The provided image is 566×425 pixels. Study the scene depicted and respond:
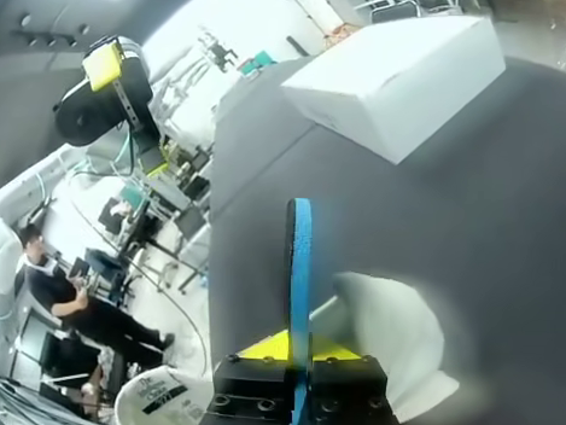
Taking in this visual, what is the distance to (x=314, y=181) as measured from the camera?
39.5 cm

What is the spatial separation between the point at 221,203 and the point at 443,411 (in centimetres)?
59.9

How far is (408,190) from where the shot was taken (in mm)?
258

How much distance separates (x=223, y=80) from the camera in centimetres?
389.7

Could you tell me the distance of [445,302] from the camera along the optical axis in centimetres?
16.3

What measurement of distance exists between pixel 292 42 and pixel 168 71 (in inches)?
148.19

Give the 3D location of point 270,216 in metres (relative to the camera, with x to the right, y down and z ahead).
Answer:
(-0.020, 0.007, 0.422)

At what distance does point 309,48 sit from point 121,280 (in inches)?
209.31

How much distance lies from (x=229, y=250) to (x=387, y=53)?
41.2cm

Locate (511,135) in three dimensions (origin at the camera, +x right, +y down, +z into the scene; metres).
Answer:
(0.252, -0.098, 0.192)

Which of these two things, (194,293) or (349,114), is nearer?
(349,114)

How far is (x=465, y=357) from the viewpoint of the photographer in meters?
0.125

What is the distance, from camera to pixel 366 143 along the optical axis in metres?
0.339

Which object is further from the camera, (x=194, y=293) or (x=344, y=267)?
(x=194, y=293)

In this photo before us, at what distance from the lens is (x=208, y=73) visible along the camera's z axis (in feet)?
12.266

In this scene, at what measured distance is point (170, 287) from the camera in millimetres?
2606

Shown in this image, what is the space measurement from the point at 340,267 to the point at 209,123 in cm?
449.5

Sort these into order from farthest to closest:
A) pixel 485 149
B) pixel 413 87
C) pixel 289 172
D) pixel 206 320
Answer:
pixel 206 320
pixel 289 172
pixel 413 87
pixel 485 149

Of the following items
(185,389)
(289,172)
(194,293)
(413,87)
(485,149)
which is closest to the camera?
(185,389)

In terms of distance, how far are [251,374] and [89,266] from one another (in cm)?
476.5

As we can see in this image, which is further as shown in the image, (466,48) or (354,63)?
(354,63)

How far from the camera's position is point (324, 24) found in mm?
3863

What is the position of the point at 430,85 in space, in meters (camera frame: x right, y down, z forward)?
(0.172, -0.161, 0.245)
